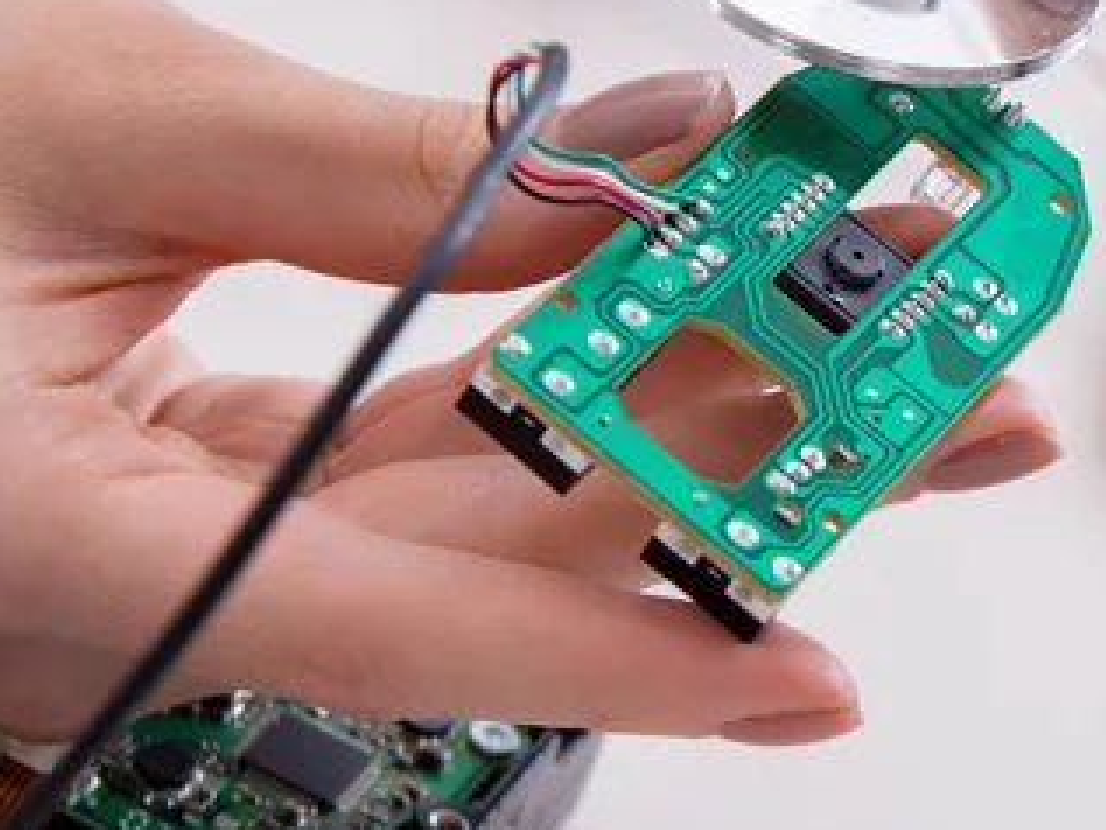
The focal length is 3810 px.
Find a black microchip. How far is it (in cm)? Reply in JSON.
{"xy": [841, 271], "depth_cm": 36.8}
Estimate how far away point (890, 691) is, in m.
0.472
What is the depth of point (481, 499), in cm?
39.3
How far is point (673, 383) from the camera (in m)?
0.398
